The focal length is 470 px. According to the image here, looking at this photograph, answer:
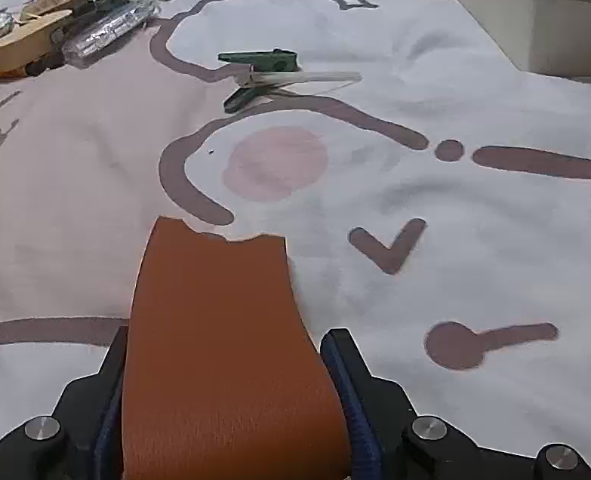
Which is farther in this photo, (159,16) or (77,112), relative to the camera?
(159,16)

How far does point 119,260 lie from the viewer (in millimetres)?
168

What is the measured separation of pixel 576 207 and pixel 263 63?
0.554 ft

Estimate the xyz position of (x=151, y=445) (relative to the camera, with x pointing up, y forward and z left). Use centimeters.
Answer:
(-4.0, 7.9, 2.6)

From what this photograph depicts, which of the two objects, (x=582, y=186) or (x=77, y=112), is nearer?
(x=582, y=186)

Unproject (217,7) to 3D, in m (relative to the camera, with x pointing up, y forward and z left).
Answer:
(0.168, 0.304, 0.053)

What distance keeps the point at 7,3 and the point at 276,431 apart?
606mm

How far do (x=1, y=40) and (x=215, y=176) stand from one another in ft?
0.891

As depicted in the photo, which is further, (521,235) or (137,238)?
(137,238)

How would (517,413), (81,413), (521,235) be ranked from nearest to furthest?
(81,413), (517,413), (521,235)

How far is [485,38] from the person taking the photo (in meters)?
0.252

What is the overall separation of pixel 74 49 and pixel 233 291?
279 millimetres

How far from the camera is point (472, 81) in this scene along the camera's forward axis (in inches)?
8.55

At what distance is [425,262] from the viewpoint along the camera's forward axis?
0.154 metres

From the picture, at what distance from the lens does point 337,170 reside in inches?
7.35

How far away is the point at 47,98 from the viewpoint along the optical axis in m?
0.269

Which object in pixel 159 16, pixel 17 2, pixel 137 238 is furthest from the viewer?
pixel 17 2

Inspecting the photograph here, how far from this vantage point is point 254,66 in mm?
236

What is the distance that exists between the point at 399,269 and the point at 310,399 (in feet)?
0.242

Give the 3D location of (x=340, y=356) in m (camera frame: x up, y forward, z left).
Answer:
(-0.027, 0.106, -0.011)

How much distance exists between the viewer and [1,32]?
1.011 feet

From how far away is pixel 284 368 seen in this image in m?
0.099
